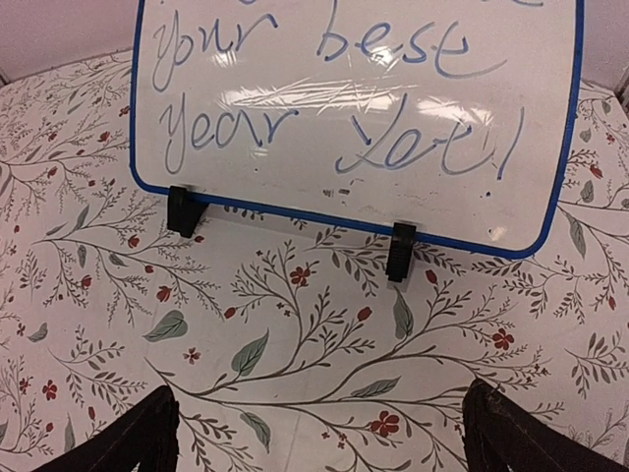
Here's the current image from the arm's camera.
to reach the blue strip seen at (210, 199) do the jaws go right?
No.
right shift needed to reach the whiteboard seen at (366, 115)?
Yes.
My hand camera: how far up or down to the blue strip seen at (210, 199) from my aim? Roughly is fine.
Up: 15 mm.
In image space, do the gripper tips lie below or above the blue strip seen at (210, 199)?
Below.
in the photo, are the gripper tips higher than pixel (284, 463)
Yes.
